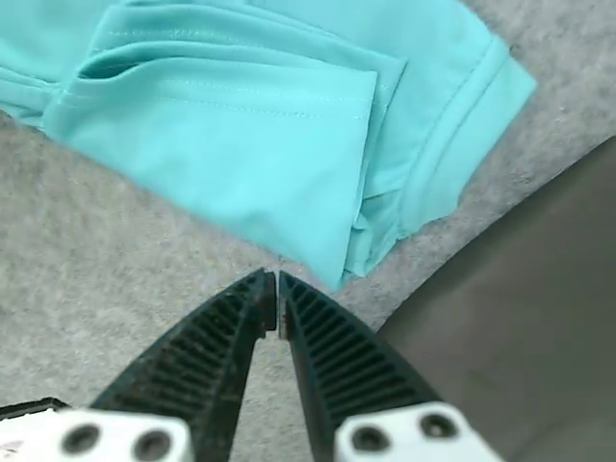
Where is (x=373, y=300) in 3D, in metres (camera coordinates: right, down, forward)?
(0.036, 0.038, 0.219)

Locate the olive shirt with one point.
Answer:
[520,290]

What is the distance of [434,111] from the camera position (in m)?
0.16

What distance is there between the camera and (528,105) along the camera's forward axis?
17.7cm

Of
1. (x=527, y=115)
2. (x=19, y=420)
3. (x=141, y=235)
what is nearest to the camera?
(x=527, y=115)

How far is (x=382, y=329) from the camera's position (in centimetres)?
22.2

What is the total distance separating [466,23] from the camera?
158mm

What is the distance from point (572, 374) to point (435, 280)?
0.282 feet

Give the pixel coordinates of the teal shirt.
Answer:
(242, 135)

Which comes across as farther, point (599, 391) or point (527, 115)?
point (599, 391)

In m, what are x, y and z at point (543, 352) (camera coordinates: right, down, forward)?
(0.115, 0.062, 0.211)

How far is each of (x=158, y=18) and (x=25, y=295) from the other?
0.16 metres

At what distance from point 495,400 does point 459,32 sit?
177 millimetres

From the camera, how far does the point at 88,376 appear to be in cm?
24.4

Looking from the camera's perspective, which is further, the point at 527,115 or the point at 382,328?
the point at 382,328

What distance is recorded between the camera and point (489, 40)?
0.16m

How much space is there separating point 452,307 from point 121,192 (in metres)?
0.16

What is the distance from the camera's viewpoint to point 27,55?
0.522ft

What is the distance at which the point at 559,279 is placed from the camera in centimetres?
19.3
